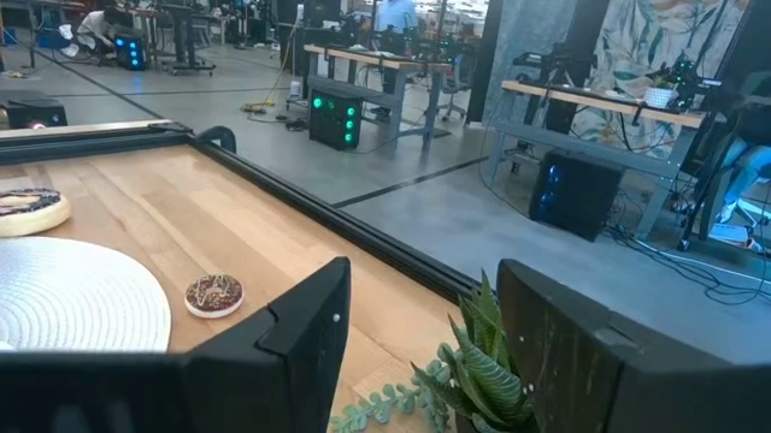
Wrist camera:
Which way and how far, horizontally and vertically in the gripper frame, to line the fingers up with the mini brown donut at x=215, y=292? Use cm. Shift 16.2 centimeters to the left and 13.3 centimeters down.
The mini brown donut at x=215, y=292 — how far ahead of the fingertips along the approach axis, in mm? 204 millimeters along the approach axis.
